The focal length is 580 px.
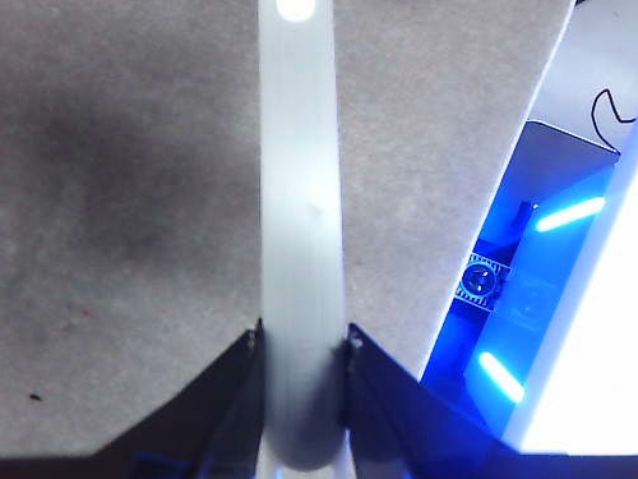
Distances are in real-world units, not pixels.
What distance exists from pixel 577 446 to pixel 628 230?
9.4 centimetres

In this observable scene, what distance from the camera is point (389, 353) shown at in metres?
0.256

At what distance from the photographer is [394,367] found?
4.26 inches

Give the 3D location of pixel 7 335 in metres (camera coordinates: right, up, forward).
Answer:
(-0.139, -0.043, 0.257)

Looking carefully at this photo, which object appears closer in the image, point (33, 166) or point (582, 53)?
point (33, 166)

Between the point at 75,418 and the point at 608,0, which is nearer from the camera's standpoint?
the point at 75,418

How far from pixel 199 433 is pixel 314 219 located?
49 millimetres

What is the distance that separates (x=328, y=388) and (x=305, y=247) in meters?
0.029

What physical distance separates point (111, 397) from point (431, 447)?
0.209m

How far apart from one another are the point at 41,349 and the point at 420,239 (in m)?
0.175

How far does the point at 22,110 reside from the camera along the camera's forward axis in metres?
0.259

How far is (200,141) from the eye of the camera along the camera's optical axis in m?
0.259

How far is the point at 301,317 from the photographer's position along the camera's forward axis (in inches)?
4.59

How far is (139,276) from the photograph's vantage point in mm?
257

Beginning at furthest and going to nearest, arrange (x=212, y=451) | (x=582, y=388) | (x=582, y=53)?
(x=582, y=53) → (x=582, y=388) → (x=212, y=451)

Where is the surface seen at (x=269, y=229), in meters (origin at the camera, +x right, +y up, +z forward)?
(-0.010, 0.002, 0.119)

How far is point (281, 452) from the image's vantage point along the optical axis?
0.117 meters

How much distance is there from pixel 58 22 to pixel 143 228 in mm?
102

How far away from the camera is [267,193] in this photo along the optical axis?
12.0cm

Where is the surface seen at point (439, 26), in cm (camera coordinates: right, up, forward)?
(5.4, 9.5, 25.9)

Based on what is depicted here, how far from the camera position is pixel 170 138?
0.259 m

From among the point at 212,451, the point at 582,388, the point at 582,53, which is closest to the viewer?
the point at 212,451

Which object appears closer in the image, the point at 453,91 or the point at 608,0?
the point at 453,91
